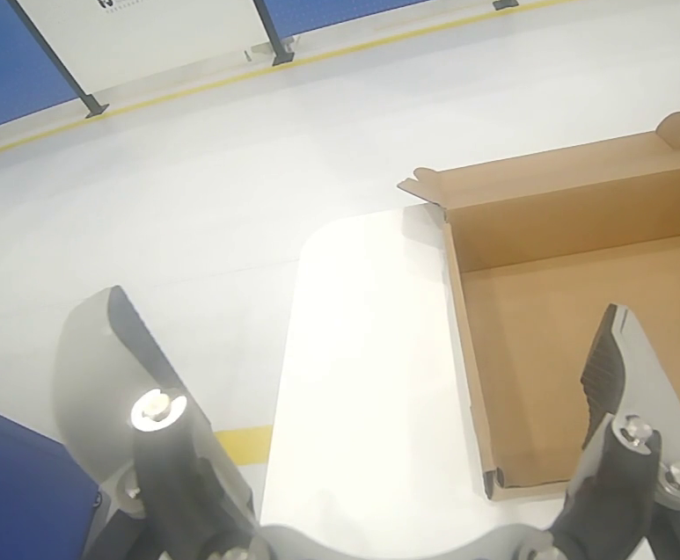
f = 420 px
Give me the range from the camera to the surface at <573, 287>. 0.348 m.
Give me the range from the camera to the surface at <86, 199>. 2.415 m.
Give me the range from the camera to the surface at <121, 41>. 2.974 m.
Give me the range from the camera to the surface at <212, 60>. 3.108 m.
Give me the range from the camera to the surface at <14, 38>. 2.972 m.
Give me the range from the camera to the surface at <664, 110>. 1.523 m.
